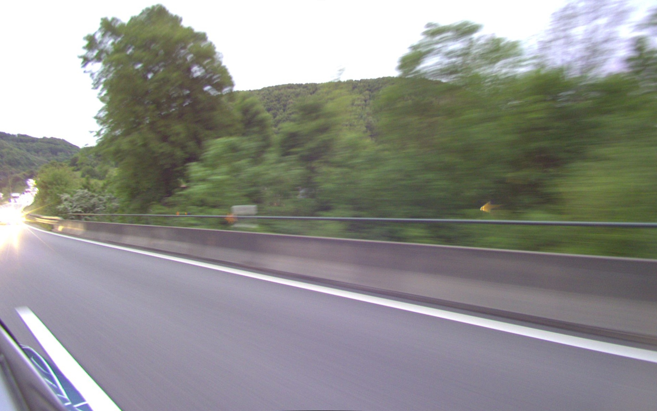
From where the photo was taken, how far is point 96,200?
41423 mm

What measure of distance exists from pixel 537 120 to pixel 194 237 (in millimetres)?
20545

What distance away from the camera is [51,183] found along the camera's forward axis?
45.9 m

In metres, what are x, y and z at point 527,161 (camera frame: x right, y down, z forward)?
(14.94, -3.04, 24.94)

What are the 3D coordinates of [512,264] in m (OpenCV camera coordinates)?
(2.49, 0.77, 4.51)

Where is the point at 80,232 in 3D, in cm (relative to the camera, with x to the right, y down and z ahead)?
(-1371, 155, 1930)

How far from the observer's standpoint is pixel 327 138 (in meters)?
20.7

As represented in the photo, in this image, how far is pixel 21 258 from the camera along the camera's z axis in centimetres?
1063

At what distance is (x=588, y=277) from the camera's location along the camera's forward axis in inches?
158

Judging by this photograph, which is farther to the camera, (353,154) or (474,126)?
(353,154)

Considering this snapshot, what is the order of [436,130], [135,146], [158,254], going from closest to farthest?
[158,254] < [436,130] < [135,146]

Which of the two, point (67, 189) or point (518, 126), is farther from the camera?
point (67, 189)

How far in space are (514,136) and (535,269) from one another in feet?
46.0

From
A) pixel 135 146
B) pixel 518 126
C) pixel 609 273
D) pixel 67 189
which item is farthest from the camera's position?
pixel 67 189

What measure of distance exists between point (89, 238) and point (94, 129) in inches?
625

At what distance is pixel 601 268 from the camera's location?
12.9 feet

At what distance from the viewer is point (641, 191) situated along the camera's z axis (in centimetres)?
1265

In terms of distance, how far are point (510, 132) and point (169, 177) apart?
80.6 ft

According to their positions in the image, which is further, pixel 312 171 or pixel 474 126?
pixel 312 171

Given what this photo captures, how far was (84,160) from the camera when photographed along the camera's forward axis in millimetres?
29054

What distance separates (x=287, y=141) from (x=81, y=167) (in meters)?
19.8

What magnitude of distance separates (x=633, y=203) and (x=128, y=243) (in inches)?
763

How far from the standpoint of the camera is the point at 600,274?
3936mm
